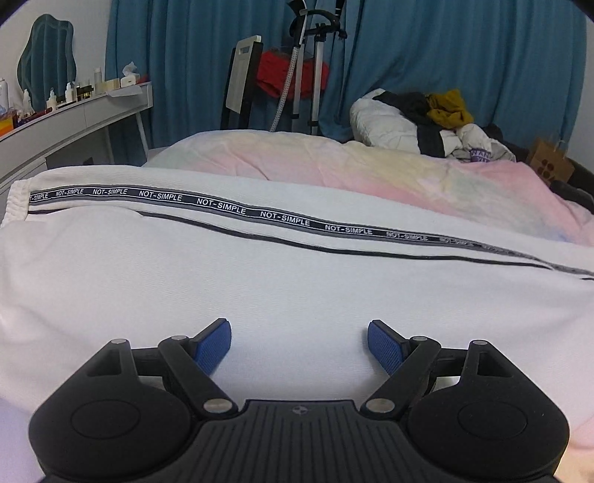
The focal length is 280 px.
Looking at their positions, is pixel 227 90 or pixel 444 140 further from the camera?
pixel 227 90

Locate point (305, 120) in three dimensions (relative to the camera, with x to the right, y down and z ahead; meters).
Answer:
(0.027, -0.742, 1.387)

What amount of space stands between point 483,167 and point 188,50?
161.9 centimetres

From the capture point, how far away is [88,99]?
800 millimetres

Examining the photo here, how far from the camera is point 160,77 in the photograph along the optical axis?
1300 mm

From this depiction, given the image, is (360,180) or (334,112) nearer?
(360,180)

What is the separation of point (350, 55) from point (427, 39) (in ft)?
1.521

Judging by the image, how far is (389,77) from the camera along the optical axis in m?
1.239

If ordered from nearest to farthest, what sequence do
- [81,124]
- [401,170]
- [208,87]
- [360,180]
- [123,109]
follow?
1. [360,180]
2. [401,170]
3. [81,124]
4. [123,109]
5. [208,87]

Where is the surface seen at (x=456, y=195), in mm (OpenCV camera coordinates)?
(281, -112, 436)

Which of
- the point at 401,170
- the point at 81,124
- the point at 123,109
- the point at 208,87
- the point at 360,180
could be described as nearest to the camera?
the point at 360,180

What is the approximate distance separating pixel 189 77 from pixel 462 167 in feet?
5.084

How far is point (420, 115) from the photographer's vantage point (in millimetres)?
1084

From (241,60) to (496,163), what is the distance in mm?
1088

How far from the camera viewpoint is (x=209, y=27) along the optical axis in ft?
3.652

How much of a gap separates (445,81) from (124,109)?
1.767 metres

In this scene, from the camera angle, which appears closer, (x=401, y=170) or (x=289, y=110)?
(x=401, y=170)

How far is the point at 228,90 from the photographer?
1.191 metres

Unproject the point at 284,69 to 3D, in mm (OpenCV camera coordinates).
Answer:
(-79, -931, 1149)

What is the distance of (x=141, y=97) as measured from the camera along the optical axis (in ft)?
3.884

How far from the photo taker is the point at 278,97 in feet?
4.284

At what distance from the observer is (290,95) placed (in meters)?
1.287

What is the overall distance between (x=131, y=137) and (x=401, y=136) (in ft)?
5.489
